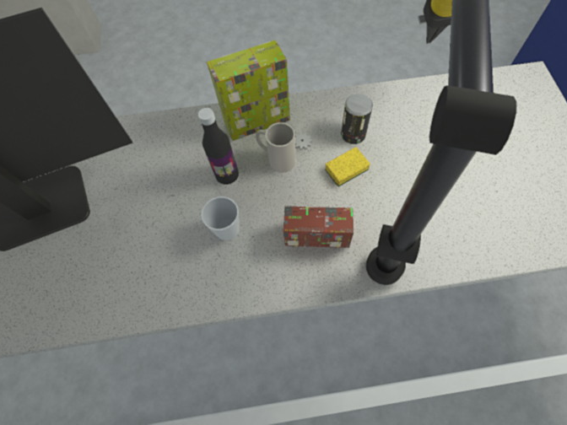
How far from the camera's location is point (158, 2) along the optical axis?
252.6cm

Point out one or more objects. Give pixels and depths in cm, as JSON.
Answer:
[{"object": "box", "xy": [251, 88], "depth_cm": 88.8}, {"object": "bottle", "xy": [218, 148], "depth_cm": 83.5}, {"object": "mug", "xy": [279, 154], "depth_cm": 90.0}, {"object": "cup", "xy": [222, 217], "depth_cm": 91.2}]

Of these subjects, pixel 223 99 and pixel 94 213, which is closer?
pixel 223 99

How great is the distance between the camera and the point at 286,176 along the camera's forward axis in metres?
0.97

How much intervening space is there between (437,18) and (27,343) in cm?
107.4

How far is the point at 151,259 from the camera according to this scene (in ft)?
2.92

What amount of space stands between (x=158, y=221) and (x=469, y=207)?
2.443 feet

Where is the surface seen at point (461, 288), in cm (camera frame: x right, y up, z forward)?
(76.9, -32.8, 162.5)

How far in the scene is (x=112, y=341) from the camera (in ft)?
5.29

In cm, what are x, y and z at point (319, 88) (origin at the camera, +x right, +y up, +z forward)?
(20.3, 69.2, 214.6)

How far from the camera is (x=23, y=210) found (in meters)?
0.91

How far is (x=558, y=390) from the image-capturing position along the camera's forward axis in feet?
4.72

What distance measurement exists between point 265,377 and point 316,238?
919 mm

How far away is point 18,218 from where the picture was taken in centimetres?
94.2

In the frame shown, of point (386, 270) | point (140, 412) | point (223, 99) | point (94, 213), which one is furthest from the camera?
point (140, 412)

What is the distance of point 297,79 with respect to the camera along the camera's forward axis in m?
2.18

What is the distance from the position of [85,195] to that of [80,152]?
5.62 inches
